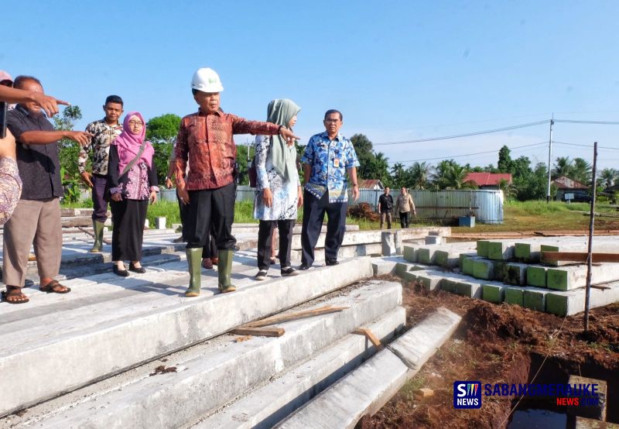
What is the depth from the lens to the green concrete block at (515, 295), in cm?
599.2
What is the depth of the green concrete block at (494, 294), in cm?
619.5
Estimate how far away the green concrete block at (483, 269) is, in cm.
663.7
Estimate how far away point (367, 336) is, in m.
4.262
